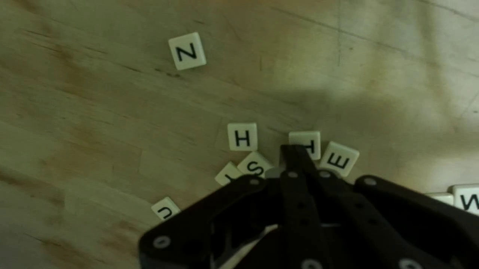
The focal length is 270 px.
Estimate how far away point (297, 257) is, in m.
0.071
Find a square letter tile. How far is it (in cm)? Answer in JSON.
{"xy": [185, 44], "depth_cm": 16.0}
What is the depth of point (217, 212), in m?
0.099
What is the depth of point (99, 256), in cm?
26.6
